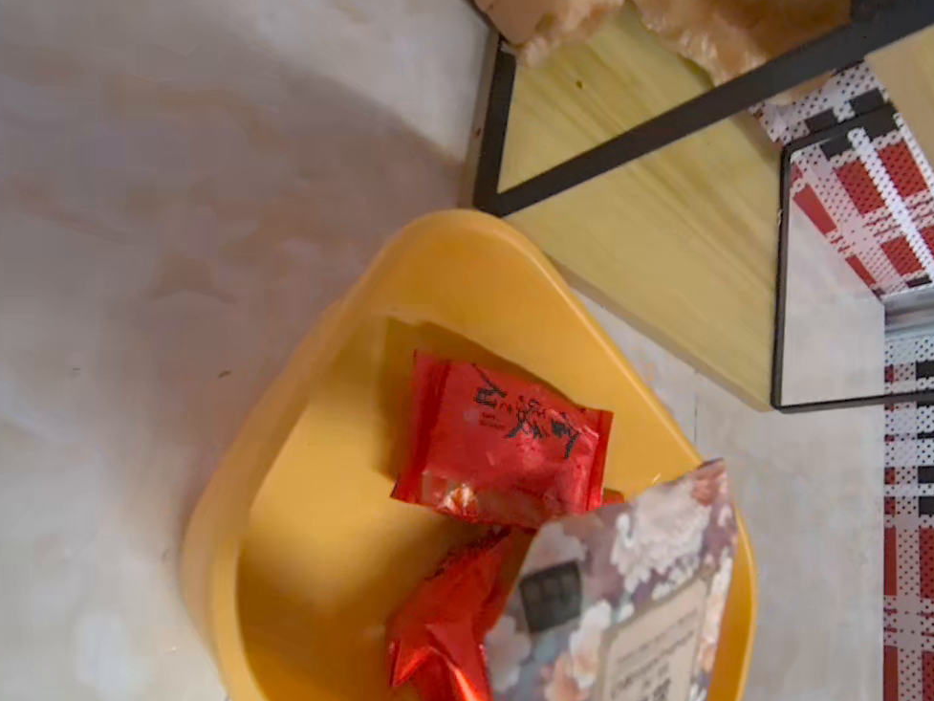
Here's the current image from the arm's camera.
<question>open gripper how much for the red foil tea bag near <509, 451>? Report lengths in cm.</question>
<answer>5.5 cm</answer>
